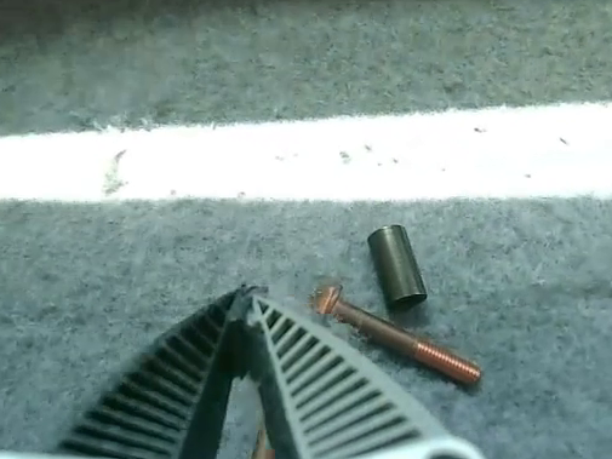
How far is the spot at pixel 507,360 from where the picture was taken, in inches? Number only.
9.3

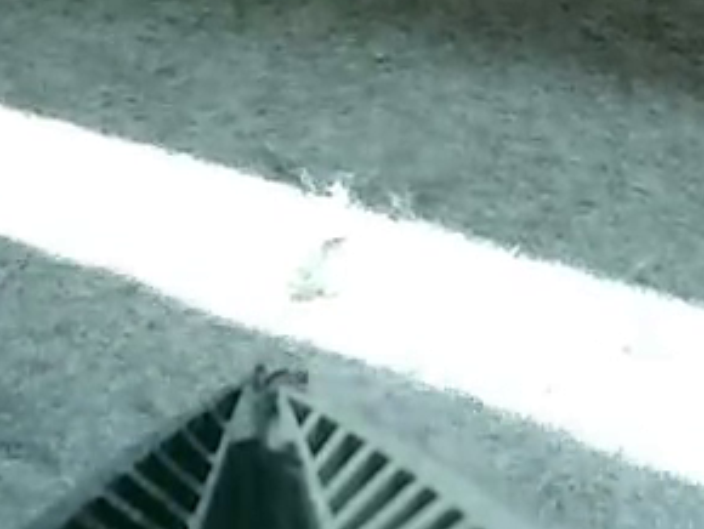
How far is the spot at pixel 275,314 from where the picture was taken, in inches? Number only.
11.0

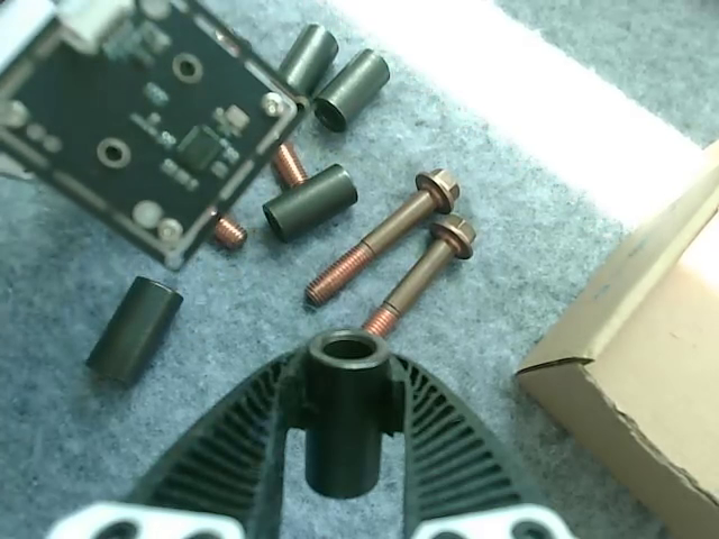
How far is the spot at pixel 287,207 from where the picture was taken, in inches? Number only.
7.5

